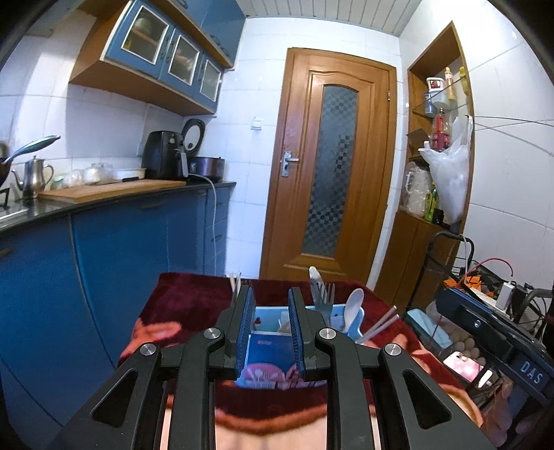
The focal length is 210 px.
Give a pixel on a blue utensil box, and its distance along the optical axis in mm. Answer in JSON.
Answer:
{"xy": [268, 350], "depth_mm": 229}

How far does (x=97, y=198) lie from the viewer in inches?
17.56

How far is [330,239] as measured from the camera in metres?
1.543

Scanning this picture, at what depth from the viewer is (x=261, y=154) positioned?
1.469 metres

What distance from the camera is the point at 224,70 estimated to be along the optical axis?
129.6 cm

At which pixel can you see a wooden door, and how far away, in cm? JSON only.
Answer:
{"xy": [329, 166], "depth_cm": 140.1}

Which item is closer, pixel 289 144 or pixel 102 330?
pixel 102 330

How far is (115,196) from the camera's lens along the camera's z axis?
20.18 inches

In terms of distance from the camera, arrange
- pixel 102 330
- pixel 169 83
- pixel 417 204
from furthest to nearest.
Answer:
pixel 417 204 → pixel 169 83 → pixel 102 330

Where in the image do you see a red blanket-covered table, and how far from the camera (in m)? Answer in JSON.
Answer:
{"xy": [187, 305], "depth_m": 0.417}

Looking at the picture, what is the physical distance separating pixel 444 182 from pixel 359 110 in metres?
0.979

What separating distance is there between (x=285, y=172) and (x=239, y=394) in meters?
1.393

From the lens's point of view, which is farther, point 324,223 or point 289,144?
point 324,223

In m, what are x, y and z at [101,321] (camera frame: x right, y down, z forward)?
(-0.571, 0.284, 0.502)

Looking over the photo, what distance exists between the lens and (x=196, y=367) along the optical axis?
0.061 meters

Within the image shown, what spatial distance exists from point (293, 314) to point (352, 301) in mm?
239

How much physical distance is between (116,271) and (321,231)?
1.316 meters

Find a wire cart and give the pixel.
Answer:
[492, 312]

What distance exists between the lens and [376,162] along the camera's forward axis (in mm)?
1331

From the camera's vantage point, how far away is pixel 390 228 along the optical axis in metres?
1.429

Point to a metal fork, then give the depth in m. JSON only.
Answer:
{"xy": [324, 299], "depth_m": 0.298}

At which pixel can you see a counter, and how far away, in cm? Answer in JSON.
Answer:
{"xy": [109, 199], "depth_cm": 49.7}

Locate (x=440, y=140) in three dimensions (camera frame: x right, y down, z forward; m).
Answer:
(0.869, -0.499, 0.759)
